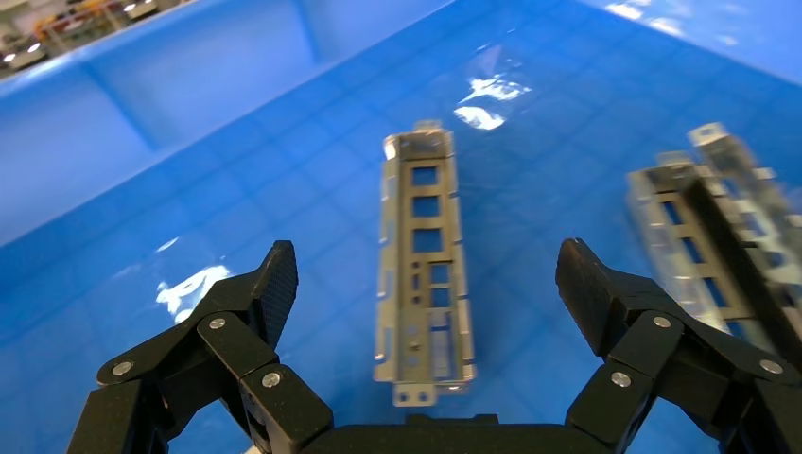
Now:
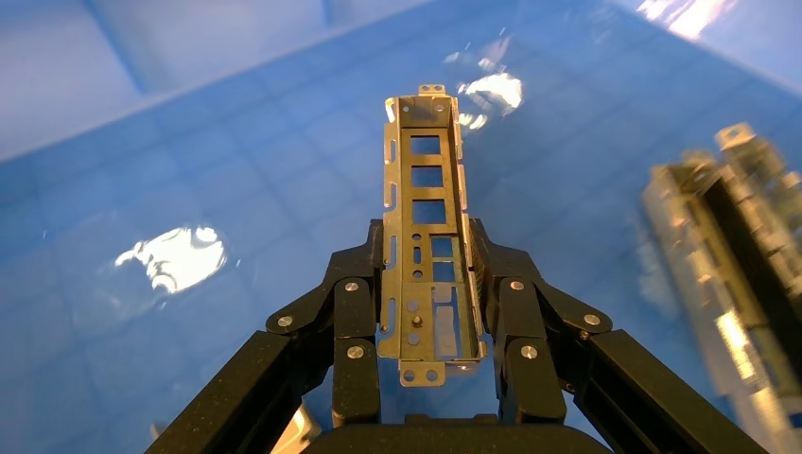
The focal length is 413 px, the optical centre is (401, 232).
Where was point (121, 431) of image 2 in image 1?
out of view
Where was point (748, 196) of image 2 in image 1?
[722, 191]
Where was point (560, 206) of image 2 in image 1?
[547, 215]
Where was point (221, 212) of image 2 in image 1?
[234, 251]
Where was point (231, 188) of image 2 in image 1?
[241, 228]
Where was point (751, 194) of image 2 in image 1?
[724, 189]
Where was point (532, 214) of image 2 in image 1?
[521, 225]
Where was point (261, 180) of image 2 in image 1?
[267, 217]
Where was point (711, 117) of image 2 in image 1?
[690, 111]
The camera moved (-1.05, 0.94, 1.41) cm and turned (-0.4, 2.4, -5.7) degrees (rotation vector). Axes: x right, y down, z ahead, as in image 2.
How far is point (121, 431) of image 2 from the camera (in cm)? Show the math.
In image 1: out of view, so can't triangulate
Depth by eye ≈ 14.9 cm
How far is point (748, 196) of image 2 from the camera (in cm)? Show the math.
In image 1: (722, 191)
Lens distortion: small
Without the rotation = (722, 191) rotated by (0.4, -2.4, 5.7) degrees = (698, 220)
Shift in x = 698 − 748 = -50 px
Pixels from centre = 698 − 401 = 297 px
Depth = (focal length × move right − pixels from centre × move ahead) / shift = (413 × (-1.05) − 297 × 1.41) / (-50) = (-433.65 − 418.77) / (-50) = -852.42 / (-50) = 17.0 cm
